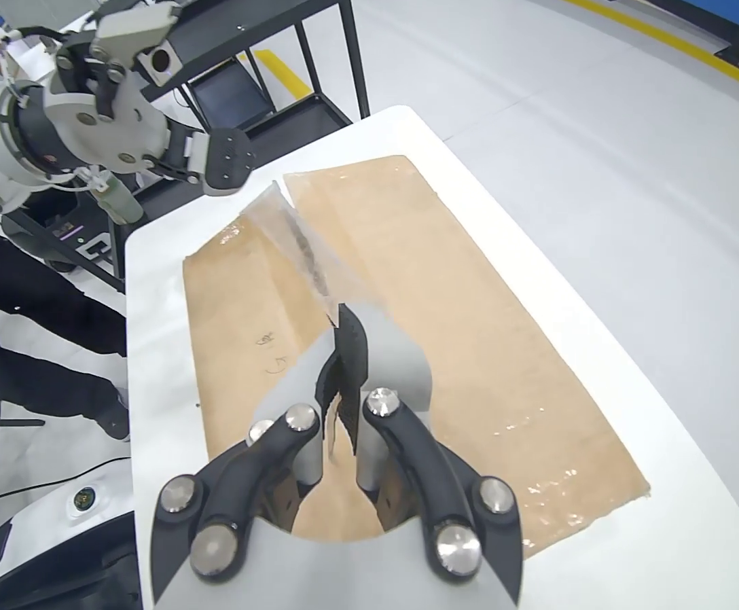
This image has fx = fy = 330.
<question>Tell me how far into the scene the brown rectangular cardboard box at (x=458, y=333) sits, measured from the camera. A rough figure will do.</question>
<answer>Looking through the camera, the brown rectangular cardboard box at (x=458, y=333) is about 215mm away.</answer>
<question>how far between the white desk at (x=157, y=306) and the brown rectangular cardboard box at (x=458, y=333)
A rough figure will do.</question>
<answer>A straight line from the white desk at (x=157, y=306) to the brown rectangular cardboard box at (x=458, y=333) would be 475mm long.</answer>
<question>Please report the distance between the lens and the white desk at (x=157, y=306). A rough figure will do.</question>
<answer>The distance between the lens and the white desk at (x=157, y=306) is 490mm.</answer>
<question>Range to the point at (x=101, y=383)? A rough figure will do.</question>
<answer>In camera coordinates, the point at (x=101, y=383) has a depth of 906mm.</answer>
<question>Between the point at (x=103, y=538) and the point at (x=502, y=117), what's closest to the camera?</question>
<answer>Comparing the point at (x=103, y=538) and the point at (x=502, y=117), the smaller distance from the camera belongs to the point at (x=103, y=538).</answer>
